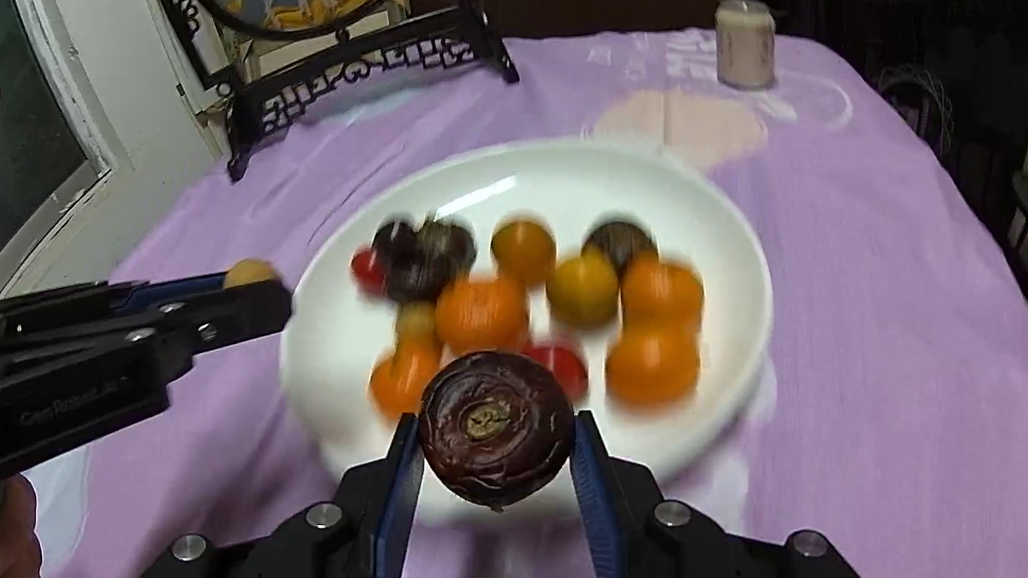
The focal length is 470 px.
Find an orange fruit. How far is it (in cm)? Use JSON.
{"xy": [478, 312], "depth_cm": 21.4}
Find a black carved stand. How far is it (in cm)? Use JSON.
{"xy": [457, 35], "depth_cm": 53.7}
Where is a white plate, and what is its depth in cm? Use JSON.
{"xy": [338, 333], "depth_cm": 26.2}
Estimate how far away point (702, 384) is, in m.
0.188
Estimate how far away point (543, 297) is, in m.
0.256
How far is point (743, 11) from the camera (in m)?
0.357
